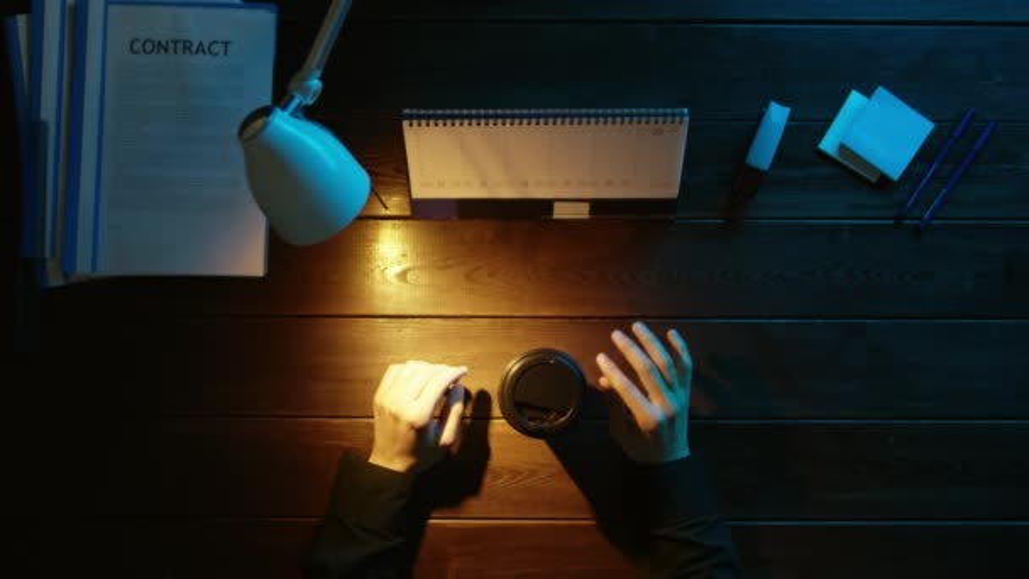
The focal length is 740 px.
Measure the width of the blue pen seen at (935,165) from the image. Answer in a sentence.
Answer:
The real-world width of the blue pen seen at (935,165) is close to 0.3 inches.
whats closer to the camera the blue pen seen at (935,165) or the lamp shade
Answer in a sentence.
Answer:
From the camera's viewpoint, the closer of the blue pen seen at (935,165) and the lamp shade is the lamp shade.
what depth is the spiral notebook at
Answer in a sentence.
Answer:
The spiral notebook sits 31.2 inches from the camera.
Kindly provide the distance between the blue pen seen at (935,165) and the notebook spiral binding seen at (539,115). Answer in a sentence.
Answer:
Going straight from the blue pen seen at (935,165) to the notebook spiral binding seen at (539,115) covers 18.1 inches.
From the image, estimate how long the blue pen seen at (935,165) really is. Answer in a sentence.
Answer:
At full length, the blue pen seen at (935,165) measures close to 6.2 inches.
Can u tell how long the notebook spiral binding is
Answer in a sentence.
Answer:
The length of the notebook spiral binding is about 11.6 inches.
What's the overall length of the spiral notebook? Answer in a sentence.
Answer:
The real-world length of the spiral notebook comes to approximately 11.4 inches.
